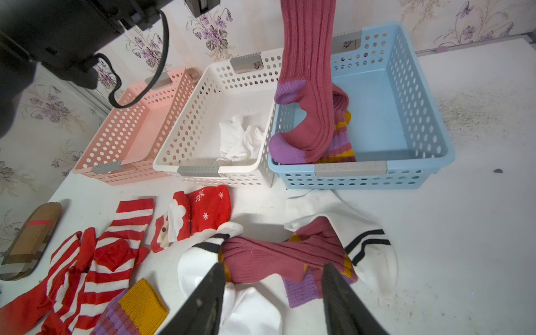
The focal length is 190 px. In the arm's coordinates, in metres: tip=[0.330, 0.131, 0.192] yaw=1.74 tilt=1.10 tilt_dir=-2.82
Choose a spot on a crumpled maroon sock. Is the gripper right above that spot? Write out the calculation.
Crumpled maroon sock: at (261, 257)
Going straight down, the gripper lands at: (312, 293)
Offset right in the picture: about -0.059 m
Offset up in the picture: about 0.037 m
Picture right, in the arm's axes = (cos(yaw), sin(yaw)) = (cos(1.74), sin(1.74)) = (-0.168, 0.986)
Picture up, in the arm's axes = (-sin(yaw), cos(yaw)) = (-0.986, -0.168)
Move = offset right * picture right + offset up * picture up = -0.059 * (-0.168, 0.986) + 0.037 * (-0.986, -0.168) = (-0.027, -0.064) m
Target = tip + move = (0.330, 0.131) + (-0.027, -0.064) = (0.303, 0.067) m
Length of the move = sqrt((-0.027)^2 + (-0.064)^2) = 0.069 m
Lined up (within 0.02 m)? 0.069 >= 0.02, so no
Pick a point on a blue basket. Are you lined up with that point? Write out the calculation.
Blue basket: at (420, 115)
Going straight down, the gripper lands at: (312, 293)
Offset right in the picture: about 0.177 m
Offset up in the picture: about 0.191 m
Picture right, in the arm's axes = (cos(yaw), sin(yaw)) = (cos(1.74), sin(1.74)) = (-0.168, 0.986)
Picture up, in the arm's axes = (-sin(yaw), cos(yaw)) = (-0.986, -0.168)
Move = offset right * picture right + offset up * picture up = 0.177 * (-0.168, 0.986) + 0.191 * (-0.986, -0.168) = (-0.218, 0.142) m
Target = tip + move = (0.330, 0.131) + (-0.218, 0.142) = (0.112, 0.273) m
Length of the move = sqrt((-0.218)^2 + 0.142^2) = 0.260 m
Lined up (within 0.02 m)? 0.260 >= 0.02, so no
